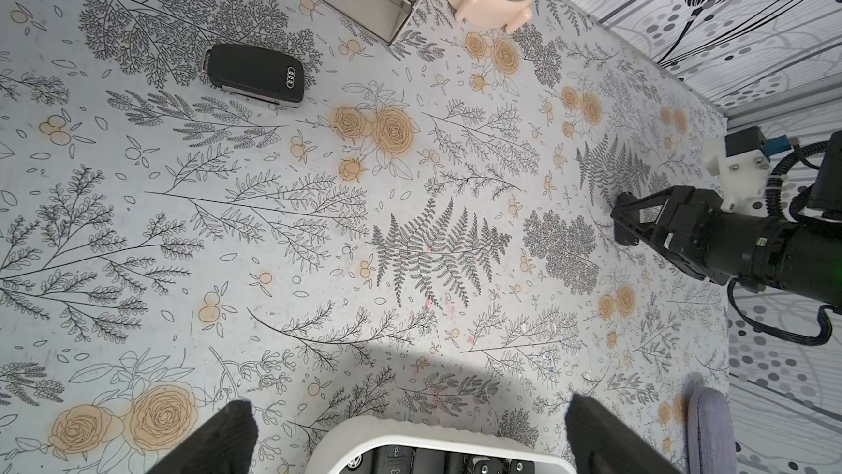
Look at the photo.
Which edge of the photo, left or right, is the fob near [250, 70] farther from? right
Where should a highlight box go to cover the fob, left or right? left
